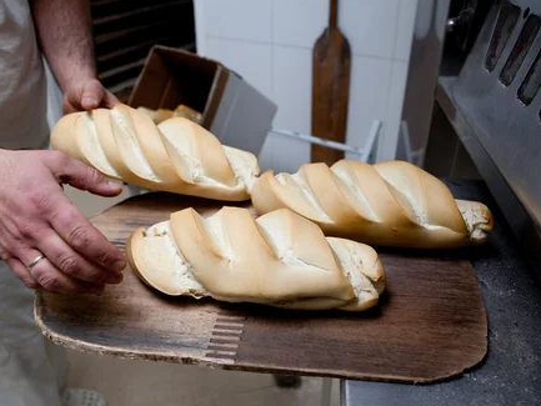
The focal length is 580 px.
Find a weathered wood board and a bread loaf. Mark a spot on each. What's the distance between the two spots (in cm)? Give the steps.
Weathered wood board: at (275, 336), depth: about 57.5 cm
Bread loaf: at (256, 260), depth: about 59.6 cm
Difference in the image plane: about 7.8 cm
Depth difference = 59.6 - 57.5 = 2.1 cm
Distance = sqrt(difference in the image plane^2 + depth difference^2) = sqrt(7.8^2 + 2.1^2) = 8.1 cm
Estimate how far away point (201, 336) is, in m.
0.575
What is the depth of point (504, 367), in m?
0.522
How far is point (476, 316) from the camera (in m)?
0.577
